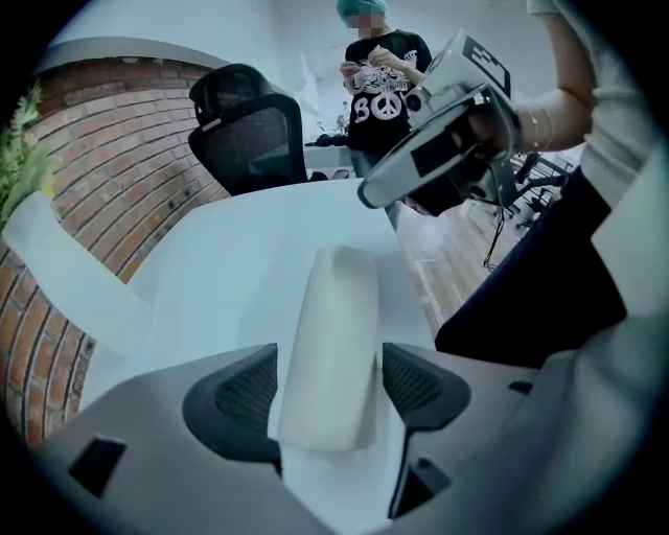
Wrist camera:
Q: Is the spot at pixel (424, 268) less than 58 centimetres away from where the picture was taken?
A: no
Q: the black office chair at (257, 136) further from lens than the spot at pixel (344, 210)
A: yes
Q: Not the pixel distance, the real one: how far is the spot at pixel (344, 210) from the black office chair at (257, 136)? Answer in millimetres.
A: 417
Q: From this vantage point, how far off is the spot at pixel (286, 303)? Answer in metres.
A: 0.160
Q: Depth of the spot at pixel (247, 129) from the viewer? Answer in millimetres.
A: 357
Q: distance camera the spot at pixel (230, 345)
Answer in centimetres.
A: 13.1
